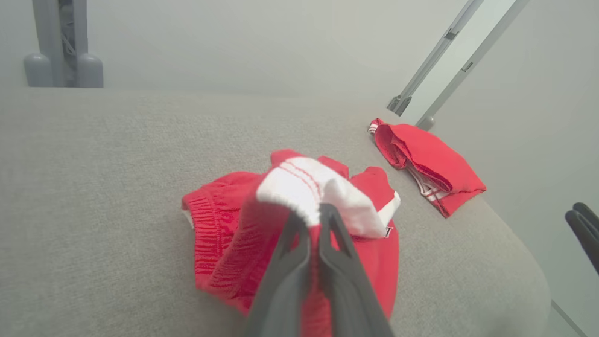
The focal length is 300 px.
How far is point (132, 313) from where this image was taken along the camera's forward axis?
0.600ft

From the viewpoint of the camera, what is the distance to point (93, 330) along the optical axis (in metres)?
0.170

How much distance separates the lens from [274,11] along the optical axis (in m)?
0.674

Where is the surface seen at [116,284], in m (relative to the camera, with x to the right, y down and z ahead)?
(-0.119, 0.076, 0.192)

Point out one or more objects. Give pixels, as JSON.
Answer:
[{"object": "crumpled garment", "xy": [224, 244]}]

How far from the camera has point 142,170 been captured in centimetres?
26.5

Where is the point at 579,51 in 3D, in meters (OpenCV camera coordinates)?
(0.733, -0.312, 0.718)

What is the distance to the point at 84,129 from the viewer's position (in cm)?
27.6

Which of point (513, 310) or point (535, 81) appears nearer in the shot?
point (513, 310)

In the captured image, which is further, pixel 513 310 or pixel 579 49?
pixel 579 49

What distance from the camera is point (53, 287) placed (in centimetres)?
17.8

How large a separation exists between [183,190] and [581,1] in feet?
3.445

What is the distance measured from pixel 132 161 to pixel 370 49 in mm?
797

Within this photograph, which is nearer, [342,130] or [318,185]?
[318,185]

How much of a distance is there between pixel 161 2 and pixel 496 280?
0.711 metres

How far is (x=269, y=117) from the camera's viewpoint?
416mm

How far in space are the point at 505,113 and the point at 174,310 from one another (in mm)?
1025

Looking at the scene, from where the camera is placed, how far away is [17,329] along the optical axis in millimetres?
157
